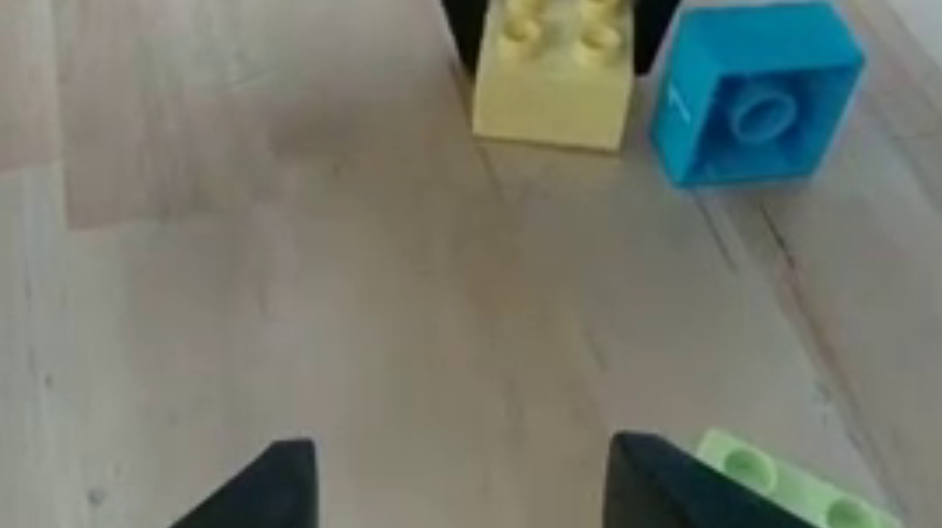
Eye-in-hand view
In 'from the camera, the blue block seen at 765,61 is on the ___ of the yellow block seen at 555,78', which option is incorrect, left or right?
Left.

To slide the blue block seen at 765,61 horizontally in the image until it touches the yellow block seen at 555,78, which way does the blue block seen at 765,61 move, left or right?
Left.

